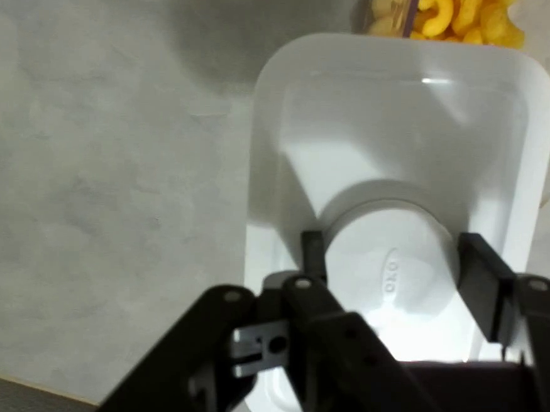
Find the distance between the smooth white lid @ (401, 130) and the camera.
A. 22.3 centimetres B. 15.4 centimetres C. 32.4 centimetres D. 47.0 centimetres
B
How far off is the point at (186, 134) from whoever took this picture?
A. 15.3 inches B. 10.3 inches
A
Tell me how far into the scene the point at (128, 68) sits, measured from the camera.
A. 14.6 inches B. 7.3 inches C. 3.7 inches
A
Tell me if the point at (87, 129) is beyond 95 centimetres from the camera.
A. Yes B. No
B
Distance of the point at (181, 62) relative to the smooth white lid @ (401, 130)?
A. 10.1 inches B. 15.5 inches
A
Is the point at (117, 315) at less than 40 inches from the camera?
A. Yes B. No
A
